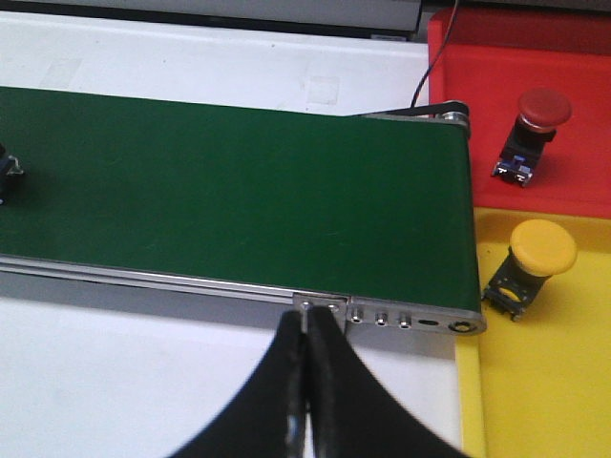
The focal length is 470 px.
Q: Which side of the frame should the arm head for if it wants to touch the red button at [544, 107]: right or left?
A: right
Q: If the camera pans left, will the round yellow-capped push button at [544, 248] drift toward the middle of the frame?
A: no
